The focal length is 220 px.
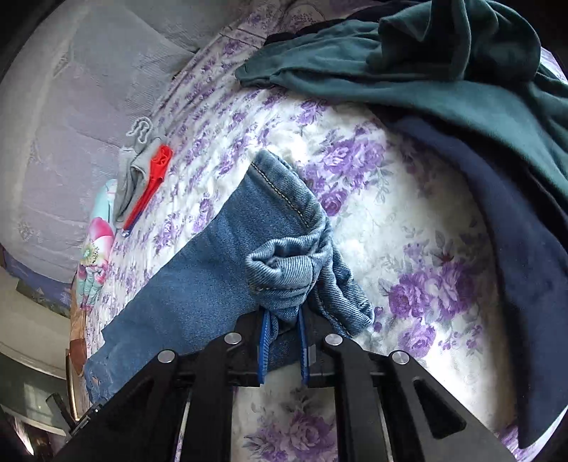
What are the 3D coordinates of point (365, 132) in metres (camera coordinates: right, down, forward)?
(0.054, -0.074, 0.128)

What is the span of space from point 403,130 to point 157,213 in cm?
38.3

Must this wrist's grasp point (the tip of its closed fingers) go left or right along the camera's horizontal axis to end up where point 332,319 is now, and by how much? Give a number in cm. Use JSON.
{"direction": "right", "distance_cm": 1.9}

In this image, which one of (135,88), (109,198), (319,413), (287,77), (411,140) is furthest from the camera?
(109,198)

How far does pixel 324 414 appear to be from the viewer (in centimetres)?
8.0

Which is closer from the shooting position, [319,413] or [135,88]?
[319,413]

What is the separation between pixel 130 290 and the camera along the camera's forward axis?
1.046ft

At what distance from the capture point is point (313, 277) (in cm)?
8.6

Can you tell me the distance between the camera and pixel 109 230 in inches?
22.37

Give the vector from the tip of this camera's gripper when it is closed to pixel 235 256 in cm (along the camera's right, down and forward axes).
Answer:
(-3.3, -2.7, 0.7)

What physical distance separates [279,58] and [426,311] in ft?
1.292

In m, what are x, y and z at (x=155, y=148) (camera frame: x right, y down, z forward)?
(-0.315, -0.228, 0.428)

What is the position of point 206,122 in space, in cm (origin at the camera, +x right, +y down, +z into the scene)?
(-16.2, -24.6, 38.1)

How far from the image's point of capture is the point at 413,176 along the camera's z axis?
96mm

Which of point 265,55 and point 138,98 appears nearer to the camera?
point 265,55

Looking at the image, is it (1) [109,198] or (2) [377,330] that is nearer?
(2) [377,330]

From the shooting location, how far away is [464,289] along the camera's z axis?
2.51 inches

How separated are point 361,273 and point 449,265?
0.041 metres

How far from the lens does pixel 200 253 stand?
0.487 ft

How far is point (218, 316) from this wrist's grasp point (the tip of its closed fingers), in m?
0.046

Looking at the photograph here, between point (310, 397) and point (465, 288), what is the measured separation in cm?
8.6

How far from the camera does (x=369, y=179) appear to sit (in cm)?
11.3

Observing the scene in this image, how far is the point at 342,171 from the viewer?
127 mm

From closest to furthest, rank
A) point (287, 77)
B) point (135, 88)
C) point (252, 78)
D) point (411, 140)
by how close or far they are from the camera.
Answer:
point (411, 140)
point (287, 77)
point (252, 78)
point (135, 88)

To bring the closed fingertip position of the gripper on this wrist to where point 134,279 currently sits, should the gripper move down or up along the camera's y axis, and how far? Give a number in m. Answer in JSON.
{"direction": "down", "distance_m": 0.028}

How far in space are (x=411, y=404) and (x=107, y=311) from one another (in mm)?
630

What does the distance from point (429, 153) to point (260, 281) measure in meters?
0.107
